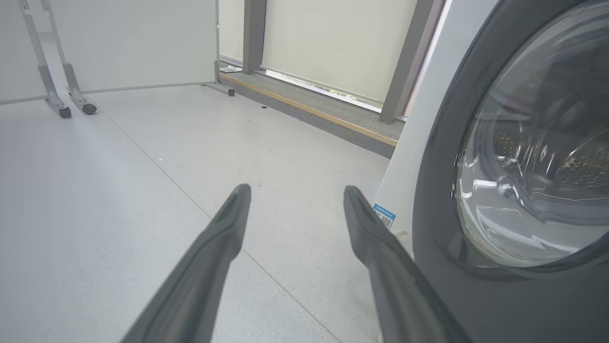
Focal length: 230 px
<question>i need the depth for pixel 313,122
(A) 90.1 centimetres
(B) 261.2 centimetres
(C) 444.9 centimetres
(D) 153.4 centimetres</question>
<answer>D</answer>
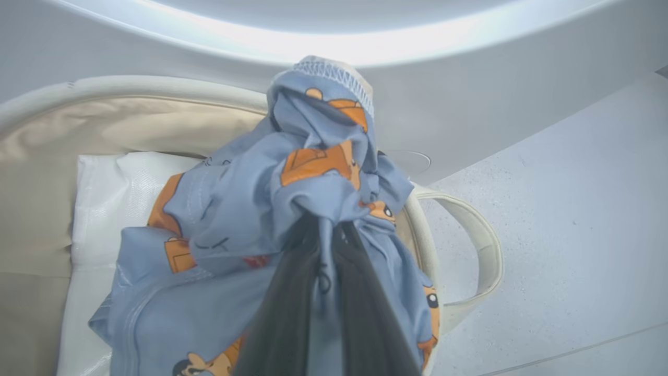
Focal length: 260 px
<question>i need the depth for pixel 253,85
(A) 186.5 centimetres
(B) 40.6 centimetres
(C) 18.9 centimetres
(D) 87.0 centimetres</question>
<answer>C</answer>
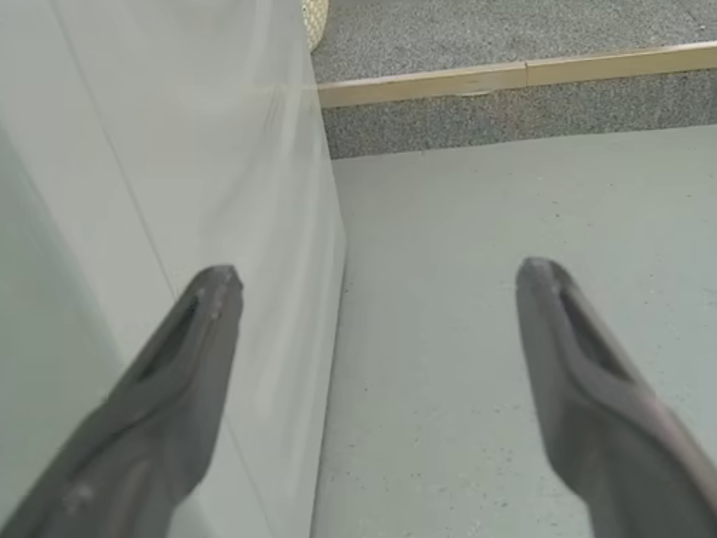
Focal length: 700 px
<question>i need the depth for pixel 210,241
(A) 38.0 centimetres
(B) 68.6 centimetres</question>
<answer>A</answer>
